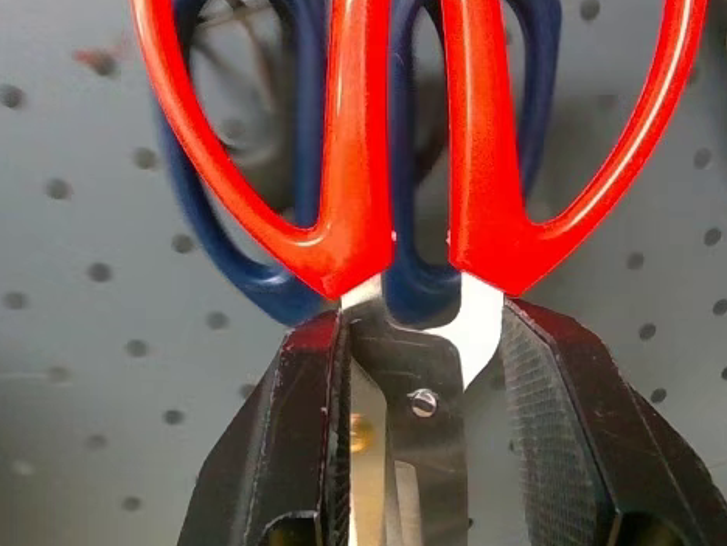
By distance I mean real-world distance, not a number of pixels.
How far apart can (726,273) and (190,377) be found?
18.2cm

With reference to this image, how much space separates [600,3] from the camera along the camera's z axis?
17.2 cm

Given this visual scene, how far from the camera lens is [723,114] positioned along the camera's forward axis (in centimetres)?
18.7

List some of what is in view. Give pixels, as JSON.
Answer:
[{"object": "blue-handled scissors", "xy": [269, 131]}]

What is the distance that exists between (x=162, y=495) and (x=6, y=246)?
0.10 metres

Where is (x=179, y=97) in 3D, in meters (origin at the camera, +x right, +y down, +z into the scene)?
(-0.028, -0.027, 0.095)

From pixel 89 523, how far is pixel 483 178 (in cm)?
19.6

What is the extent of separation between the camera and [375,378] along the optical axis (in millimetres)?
106

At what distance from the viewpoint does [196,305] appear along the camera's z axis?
0.19 metres

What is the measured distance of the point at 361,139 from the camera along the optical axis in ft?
0.29

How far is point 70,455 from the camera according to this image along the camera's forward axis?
203mm

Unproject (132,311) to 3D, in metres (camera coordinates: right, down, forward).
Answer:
(-0.071, 0.012, 0.188)

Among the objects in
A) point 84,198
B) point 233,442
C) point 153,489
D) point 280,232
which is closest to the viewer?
point 233,442

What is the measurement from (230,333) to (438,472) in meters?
0.10

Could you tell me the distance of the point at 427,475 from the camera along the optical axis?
11.3cm

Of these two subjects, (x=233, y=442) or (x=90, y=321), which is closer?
(x=233, y=442)

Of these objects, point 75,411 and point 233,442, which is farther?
point 75,411

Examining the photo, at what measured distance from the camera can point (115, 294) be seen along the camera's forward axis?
0.19 m
